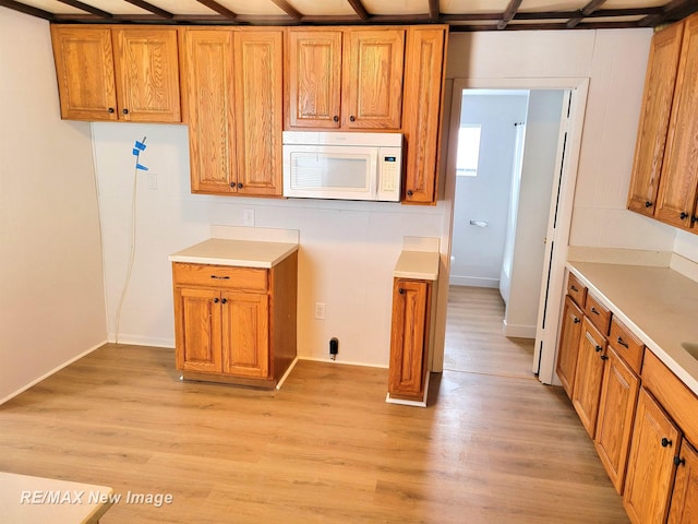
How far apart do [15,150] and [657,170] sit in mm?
3751

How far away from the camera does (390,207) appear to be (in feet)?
11.8

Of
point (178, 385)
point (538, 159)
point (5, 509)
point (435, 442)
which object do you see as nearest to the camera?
point (5, 509)

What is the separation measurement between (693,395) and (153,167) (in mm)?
3523

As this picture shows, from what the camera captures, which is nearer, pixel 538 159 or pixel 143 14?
pixel 143 14

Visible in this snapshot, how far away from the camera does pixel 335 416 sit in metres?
3.12

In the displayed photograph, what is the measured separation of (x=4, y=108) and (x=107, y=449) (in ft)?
6.81

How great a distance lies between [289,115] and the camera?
10.6ft

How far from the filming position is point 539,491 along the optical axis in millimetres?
2477

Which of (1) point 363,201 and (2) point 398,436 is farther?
(1) point 363,201

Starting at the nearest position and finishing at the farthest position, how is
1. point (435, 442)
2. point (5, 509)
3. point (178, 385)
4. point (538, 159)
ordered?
point (5, 509), point (435, 442), point (178, 385), point (538, 159)

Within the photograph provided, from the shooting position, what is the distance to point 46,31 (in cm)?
330

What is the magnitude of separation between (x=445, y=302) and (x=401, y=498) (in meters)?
1.54

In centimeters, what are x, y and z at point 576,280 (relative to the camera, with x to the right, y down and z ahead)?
(141, 11, 319)

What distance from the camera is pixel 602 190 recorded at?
10.8 ft

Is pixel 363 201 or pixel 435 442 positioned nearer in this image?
pixel 435 442

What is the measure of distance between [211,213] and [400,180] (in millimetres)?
1501

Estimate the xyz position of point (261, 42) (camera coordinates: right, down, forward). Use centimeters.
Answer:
(-54, -135, 317)

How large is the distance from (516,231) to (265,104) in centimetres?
237

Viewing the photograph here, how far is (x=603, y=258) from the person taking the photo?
3344mm

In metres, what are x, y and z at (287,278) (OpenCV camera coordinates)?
(-0.43, 0.12, 3.56)

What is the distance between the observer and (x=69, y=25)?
3312 millimetres

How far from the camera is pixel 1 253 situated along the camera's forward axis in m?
3.09
